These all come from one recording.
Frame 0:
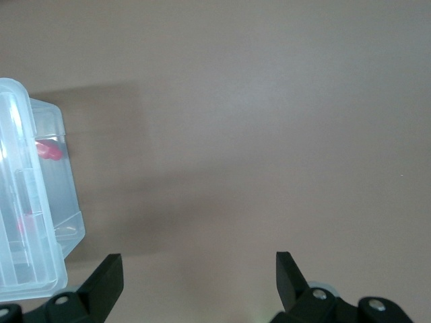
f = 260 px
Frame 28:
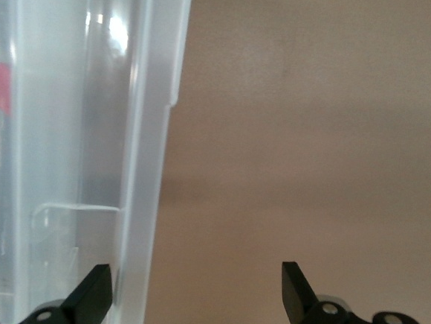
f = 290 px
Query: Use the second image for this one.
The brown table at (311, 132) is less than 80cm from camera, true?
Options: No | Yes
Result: Yes
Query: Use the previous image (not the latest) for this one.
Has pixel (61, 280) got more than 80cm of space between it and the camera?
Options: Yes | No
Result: No
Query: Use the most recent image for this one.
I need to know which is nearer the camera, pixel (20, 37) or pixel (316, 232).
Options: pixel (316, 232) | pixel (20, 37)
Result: pixel (20, 37)
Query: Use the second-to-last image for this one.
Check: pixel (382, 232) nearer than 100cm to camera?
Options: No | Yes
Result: Yes
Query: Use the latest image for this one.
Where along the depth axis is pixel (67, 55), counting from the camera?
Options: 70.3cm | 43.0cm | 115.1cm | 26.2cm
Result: 26.2cm
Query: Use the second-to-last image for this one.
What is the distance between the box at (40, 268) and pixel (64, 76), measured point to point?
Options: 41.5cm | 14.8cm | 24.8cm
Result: 41.5cm
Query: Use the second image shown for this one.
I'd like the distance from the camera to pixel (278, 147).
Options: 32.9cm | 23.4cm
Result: 32.9cm
